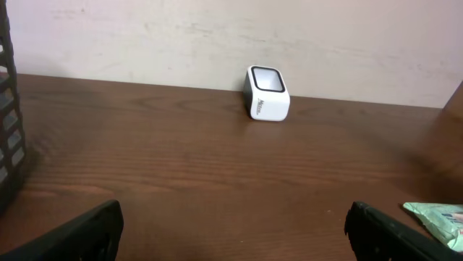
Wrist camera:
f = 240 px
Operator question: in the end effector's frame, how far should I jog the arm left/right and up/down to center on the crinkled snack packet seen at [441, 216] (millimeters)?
295 millimeters to the right, 181 millimeters down

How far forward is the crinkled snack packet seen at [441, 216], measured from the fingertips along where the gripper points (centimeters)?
17.3 centimeters

